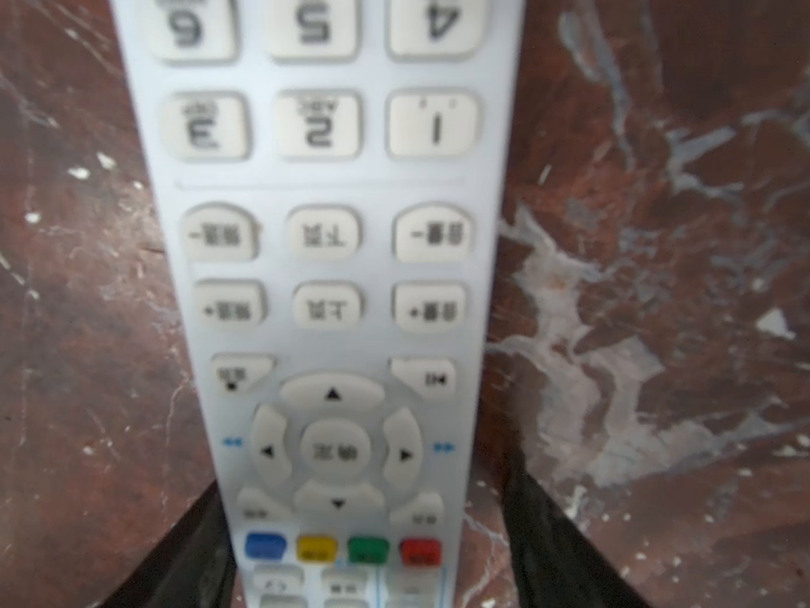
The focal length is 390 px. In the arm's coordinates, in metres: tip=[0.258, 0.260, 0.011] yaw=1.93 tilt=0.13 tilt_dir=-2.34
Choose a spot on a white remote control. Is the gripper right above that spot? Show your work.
White remote control: pixel (334, 211)
Where the gripper would land: (363, 488)
Error right in the picture: about -0.002 m
Error up in the picture: about 0.068 m
Picture right, in the arm's axes = (cos(yaw), sin(yaw)) = (cos(1.93), sin(1.93)) = (-0.352, 0.936)
Picture up, in the arm's axes = (-sin(yaw), cos(yaw)) = (-0.936, -0.352)
Move = error right * picture right + error up * picture up = -0.002 * (-0.352, 0.936) + 0.068 * (-0.936, -0.352) = (-0.063, -0.026) m
New position = tip + move = (0.258, 0.260) + (-0.063, -0.026) = (0.195, 0.234) m
Length of the move = sqrt((-0.063)^2 + (-0.026)^2) = 0.068 m
Lined up (within 0.02 m)? 0.068 >= 0.02, so no
